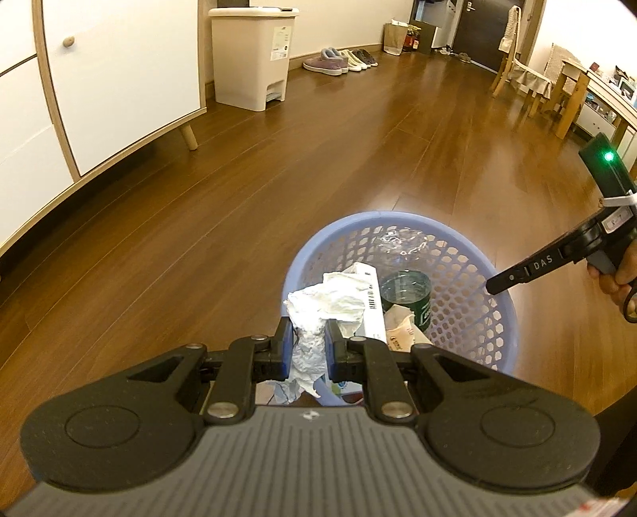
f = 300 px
Can you see a crumpled tissue? True or false?
=> true
Is there a blue basket in this image? True or false?
=> true
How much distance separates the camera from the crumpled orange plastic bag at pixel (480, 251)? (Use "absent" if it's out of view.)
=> absent
